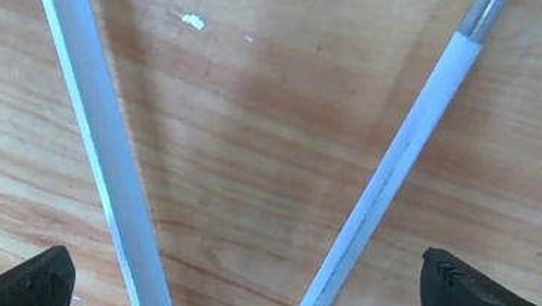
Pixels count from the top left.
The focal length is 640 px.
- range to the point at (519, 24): 162 mm.
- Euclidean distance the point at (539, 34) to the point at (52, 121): 135 mm.
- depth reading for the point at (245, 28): 171 mm.
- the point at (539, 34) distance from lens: 162 mm.
